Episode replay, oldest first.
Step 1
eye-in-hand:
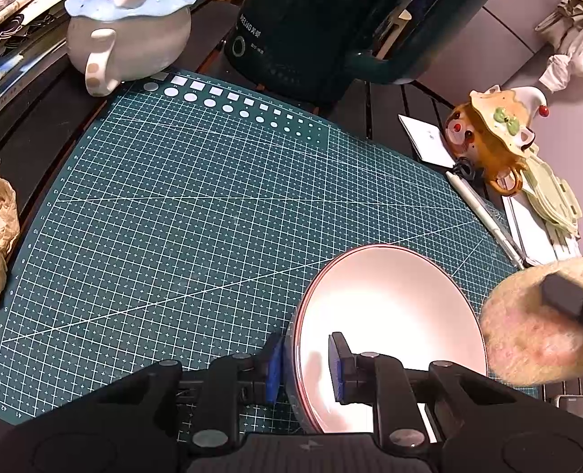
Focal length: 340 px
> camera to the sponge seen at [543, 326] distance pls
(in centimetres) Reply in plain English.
Depth: 13.3 cm.
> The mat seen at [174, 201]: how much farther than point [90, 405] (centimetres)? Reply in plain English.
Approximately 14.4 cm.
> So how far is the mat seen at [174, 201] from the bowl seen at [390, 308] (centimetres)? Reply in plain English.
That's roughly 14.9 cm.
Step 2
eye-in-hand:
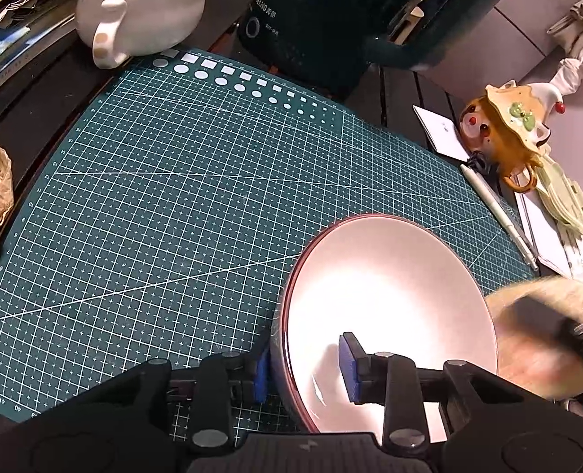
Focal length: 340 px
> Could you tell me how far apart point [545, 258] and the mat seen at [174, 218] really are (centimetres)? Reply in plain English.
Approximately 42.0 cm.
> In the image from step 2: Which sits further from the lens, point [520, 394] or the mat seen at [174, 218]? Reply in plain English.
The mat seen at [174, 218] sits farther back.
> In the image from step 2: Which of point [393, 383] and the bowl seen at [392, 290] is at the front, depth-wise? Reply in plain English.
Point [393, 383], I think.
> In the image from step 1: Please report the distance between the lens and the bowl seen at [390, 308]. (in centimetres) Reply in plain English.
Depth: 17.3 cm.
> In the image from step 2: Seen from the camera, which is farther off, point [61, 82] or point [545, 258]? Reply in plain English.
I'd go with point [545, 258].
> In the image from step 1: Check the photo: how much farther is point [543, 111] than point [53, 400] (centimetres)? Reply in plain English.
Around 16.2 cm deeper.
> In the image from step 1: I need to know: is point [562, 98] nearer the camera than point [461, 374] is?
No.
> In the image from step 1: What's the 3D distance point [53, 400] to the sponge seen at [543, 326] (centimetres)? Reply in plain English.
I get 25.9 cm.
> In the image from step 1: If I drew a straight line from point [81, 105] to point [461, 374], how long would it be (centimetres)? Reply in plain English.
I'd say 29.7 cm.
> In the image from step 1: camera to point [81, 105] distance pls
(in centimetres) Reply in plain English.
Close to 21.7 cm.
